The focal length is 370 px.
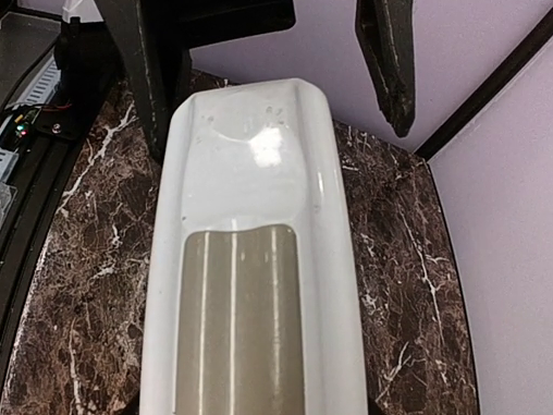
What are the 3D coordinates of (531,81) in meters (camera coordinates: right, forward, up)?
(0.548, 0.639, 0.267)

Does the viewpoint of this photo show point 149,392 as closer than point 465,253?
Yes

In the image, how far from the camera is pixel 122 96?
0.55 meters

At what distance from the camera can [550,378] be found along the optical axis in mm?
455

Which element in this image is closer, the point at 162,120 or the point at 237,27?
the point at 162,120

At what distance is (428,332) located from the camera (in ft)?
1.87

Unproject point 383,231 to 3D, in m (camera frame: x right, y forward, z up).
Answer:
(0.192, 0.649, -0.042)

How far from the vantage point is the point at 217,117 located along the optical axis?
0.322 feet

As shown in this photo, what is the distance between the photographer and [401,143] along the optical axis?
0.90 metres

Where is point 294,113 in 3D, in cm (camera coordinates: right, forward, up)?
(0.5, 9.8, 2.5)

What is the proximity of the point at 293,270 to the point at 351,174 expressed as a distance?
2.097 ft

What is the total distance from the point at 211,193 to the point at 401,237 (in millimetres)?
629

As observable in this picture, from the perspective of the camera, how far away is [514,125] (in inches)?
26.37

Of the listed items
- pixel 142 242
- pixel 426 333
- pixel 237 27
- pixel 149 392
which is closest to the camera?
pixel 149 392

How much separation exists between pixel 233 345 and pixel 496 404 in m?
0.69

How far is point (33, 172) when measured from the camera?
1.347ft

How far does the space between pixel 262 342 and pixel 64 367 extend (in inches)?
14.17

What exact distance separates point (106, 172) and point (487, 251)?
0.70m

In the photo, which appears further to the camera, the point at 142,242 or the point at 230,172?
the point at 142,242

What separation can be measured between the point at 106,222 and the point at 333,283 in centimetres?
41.5

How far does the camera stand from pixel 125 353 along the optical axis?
0.36 metres

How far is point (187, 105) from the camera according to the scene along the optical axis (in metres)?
0.10

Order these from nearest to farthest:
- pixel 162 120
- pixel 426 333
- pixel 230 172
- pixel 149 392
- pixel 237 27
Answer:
1. pixel 149 392
2. pixel 230 172
3. pixel 162 120
4. pixel 237 27
5. pixel 426 333
